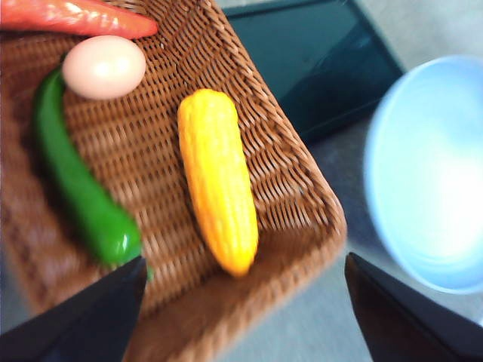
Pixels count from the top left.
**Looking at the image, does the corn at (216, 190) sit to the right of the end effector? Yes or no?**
no

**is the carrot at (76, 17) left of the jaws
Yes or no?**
yes

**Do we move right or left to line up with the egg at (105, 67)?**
left

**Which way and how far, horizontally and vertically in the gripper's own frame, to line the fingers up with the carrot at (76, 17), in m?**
0.126 m to the left; 0.095 m up

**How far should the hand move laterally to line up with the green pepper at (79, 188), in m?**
0.105 m to the left

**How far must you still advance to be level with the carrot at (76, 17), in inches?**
6.8 in

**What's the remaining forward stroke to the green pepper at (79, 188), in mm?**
93 mm

